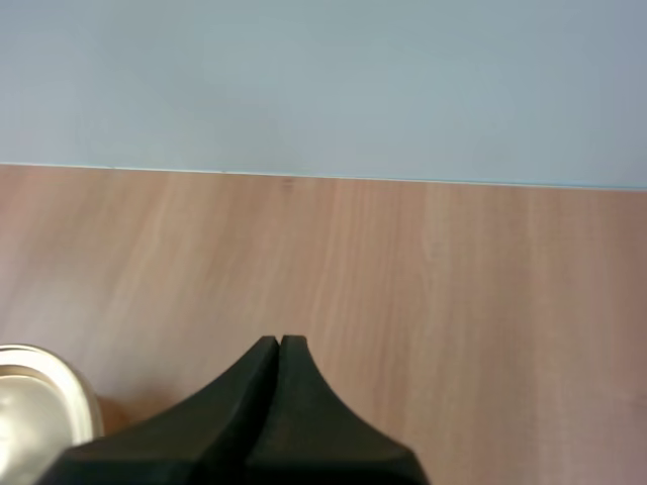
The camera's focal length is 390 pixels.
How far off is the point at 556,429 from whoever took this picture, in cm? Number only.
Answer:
24.7
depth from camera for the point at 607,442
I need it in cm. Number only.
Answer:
24.0
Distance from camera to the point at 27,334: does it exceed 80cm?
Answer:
no
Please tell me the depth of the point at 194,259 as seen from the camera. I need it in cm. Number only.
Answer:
35.9
